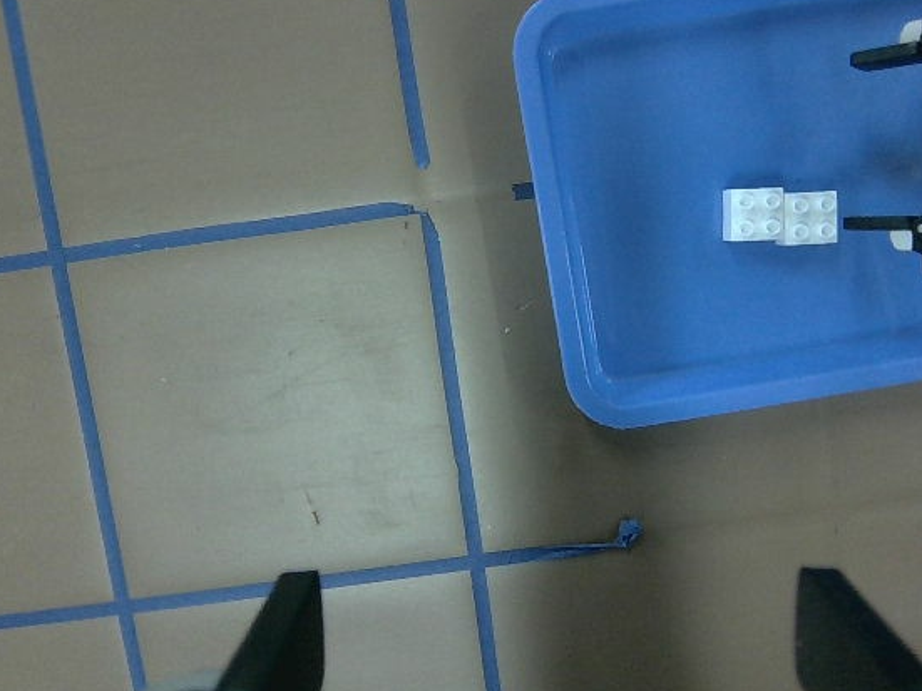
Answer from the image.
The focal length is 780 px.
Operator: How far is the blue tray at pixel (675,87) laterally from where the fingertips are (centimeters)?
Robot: Something like 9.3 centimeters to the right.
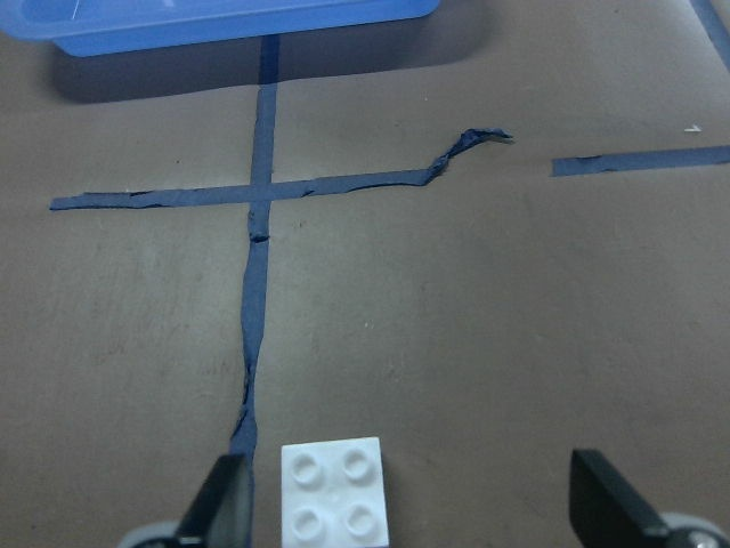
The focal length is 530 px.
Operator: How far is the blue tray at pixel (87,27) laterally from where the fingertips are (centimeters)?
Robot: Something like 15.3 centimeters to the left.
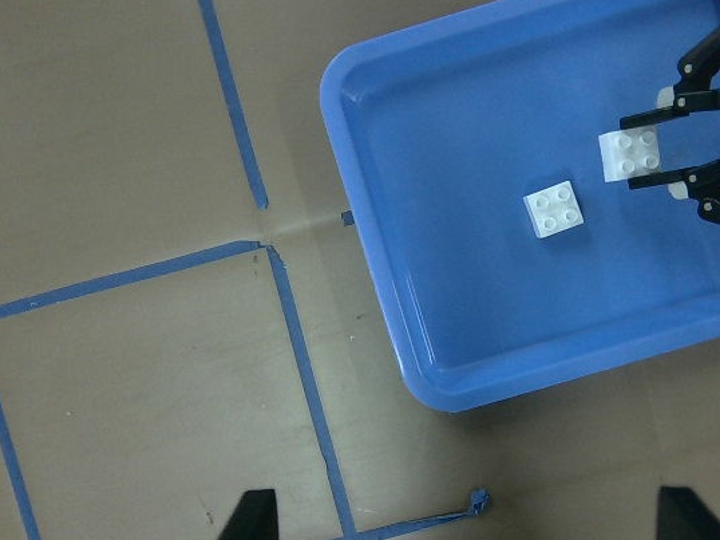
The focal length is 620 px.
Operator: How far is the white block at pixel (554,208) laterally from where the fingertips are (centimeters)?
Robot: Something like 7.9 centimeters to the right.
